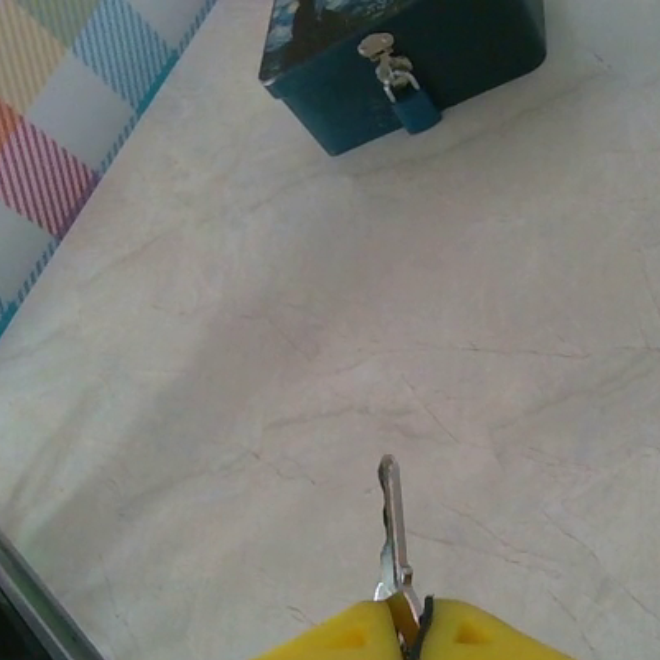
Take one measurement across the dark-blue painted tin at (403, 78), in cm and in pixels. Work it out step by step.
True size: about 16.6 cm
Edge pixels: (259, 78), (515, 78)
Size in pixels = 515 - 259 = 256 px
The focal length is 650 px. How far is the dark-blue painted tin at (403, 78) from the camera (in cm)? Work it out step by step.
Depth = focal length * true size / size in pixels = 650 * 16.6 / 256 = 42.1 cm
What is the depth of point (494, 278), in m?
0.350
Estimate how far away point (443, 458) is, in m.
0.320
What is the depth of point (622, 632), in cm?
24.6
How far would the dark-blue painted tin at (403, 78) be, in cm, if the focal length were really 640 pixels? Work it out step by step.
Depth = focal length * true size / size in pixels = 640 * 16.6 / 256 = 41.5 cm
